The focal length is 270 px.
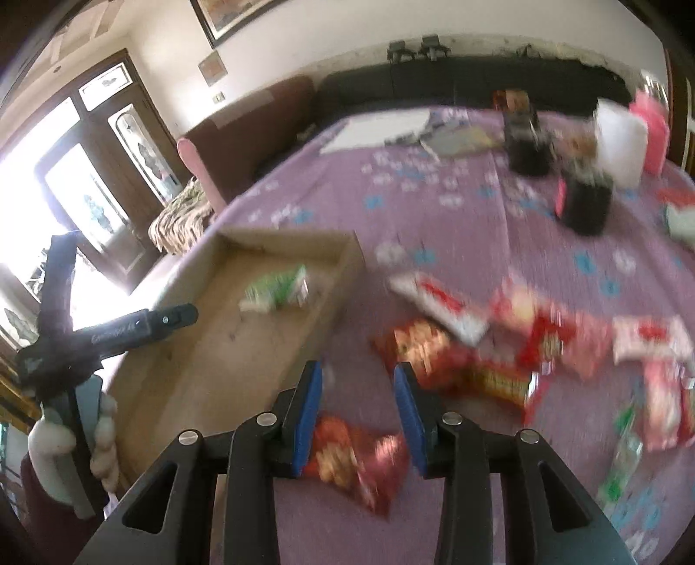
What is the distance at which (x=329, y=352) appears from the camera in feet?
0.629

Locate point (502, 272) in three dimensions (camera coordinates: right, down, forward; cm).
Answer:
(11.5, -2.0, 18.4)

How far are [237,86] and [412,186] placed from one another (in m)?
2.301

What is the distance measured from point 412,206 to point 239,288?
0.661 ft

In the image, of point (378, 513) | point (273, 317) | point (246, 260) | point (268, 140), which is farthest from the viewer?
point (268, 140)

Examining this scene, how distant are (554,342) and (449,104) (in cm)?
135.1

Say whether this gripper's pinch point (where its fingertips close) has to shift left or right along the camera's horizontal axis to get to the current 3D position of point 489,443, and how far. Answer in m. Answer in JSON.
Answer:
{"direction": "right", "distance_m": 0.040}

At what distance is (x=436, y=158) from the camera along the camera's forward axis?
325mm

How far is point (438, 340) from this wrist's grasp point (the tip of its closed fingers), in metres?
0.050

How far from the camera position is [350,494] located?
0.384 ft

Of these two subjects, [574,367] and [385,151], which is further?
[385,151]

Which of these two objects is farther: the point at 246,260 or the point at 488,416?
the point at 246,260

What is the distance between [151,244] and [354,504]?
3197 millimetres

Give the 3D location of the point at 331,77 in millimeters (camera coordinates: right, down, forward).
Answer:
(-133, -1306, 1177)

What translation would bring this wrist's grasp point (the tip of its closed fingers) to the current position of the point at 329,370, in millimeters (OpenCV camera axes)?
(-19, 14, 53)

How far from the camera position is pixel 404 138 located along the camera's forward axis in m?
0.378

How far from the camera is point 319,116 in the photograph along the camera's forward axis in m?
1.340

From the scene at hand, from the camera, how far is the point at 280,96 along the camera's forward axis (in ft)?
3.882

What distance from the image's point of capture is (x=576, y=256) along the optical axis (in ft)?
0.552

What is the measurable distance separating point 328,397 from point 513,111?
41.2 centimetres

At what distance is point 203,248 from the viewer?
285 mm

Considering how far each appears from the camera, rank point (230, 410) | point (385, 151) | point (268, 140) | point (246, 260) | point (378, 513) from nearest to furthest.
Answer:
point (378, 513), point (230, 410), point (246, 260), point (385, 151), point (268, 140)

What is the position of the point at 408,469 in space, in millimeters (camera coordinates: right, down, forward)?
(30, 96, 127)

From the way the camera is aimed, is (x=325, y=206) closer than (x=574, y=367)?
No

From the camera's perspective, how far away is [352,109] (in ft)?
4.024

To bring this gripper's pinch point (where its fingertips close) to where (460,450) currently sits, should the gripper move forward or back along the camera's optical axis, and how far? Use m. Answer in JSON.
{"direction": "back", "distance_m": 0.070}

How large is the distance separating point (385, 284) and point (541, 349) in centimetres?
12.8
